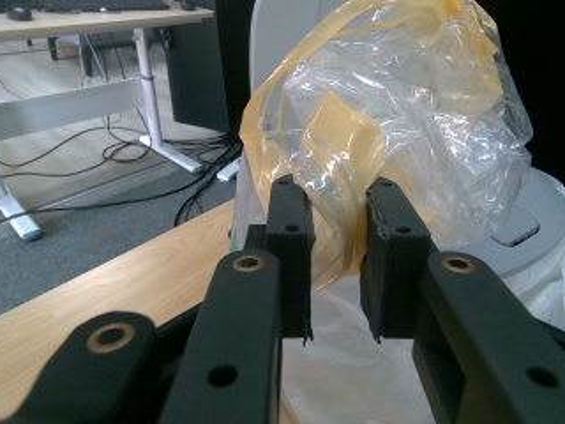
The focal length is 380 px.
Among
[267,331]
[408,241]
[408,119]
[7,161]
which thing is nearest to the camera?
[267,331]

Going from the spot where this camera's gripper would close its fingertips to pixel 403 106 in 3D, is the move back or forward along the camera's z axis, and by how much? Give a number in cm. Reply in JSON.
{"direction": "forward", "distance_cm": 2.5}

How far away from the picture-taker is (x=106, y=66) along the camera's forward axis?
2583mm

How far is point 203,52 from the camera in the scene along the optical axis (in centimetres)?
179.6

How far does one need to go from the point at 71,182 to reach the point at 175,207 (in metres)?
0.535

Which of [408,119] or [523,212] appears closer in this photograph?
[408,119]

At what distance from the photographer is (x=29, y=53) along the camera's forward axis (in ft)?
11.213

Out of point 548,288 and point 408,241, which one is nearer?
point 408,241

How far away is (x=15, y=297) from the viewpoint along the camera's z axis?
1.247 metres

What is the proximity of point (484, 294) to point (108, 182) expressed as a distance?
6.427 ft

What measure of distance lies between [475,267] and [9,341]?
498mm

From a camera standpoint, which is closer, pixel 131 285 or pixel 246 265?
pixel 246 265

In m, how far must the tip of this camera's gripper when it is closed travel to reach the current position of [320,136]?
0.021

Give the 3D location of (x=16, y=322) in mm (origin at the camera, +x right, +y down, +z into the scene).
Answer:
(-297, 124, 447)

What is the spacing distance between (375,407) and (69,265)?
4.601 ft

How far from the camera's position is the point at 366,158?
112mm

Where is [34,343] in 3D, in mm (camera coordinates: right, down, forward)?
(-264, 141, 425)

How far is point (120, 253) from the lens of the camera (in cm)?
143.9

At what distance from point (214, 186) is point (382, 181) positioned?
176.9cm

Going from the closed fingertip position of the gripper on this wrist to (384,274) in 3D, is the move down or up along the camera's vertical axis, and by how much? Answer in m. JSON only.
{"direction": "down", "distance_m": 0.018}

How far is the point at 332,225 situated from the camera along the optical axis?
0.103 meters

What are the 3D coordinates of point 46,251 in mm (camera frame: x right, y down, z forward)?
(-845, 143, 1429)

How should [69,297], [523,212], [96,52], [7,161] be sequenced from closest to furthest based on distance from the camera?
[523,212], [69,297], [7,161], [96,52]

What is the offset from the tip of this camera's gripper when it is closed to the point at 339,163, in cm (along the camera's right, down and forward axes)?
(0.5, -0.9, 0.1)

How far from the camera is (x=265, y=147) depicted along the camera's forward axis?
0.432ft

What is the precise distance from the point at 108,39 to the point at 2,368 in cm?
274.6

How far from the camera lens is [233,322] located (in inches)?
2.41
